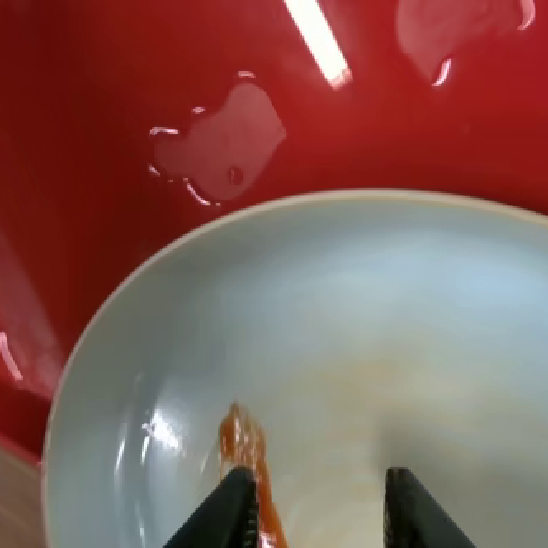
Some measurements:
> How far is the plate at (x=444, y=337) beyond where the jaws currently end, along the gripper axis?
Approx. 2.4 cm.
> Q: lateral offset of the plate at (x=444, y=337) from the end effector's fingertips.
2.5 cm right.
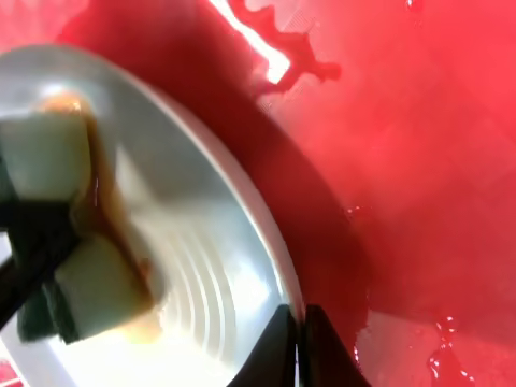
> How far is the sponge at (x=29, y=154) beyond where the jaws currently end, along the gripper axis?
Approx. 4.0 cm.
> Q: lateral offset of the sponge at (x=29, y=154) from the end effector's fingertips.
9.2 cm left.
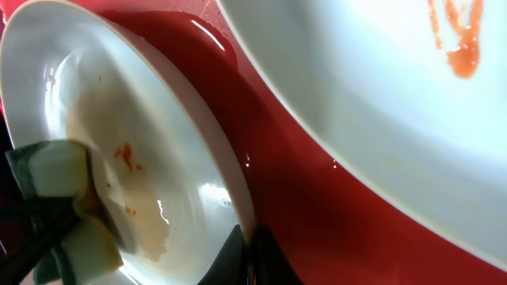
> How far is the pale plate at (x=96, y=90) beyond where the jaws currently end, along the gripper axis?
Approx. 5.7 cm.
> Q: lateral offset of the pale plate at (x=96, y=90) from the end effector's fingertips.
7.9 cm left.
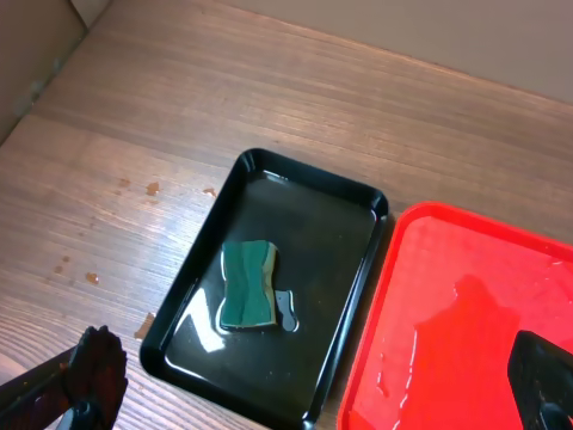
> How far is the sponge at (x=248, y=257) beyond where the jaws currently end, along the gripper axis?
Approx. 29.0 cm.
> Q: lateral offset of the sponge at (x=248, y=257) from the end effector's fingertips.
7.4 cm left.
